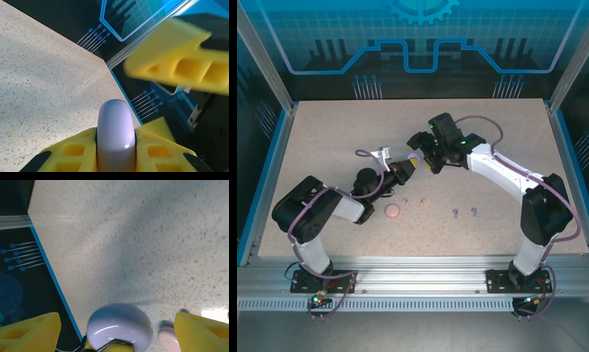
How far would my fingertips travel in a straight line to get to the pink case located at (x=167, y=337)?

0.206 m.

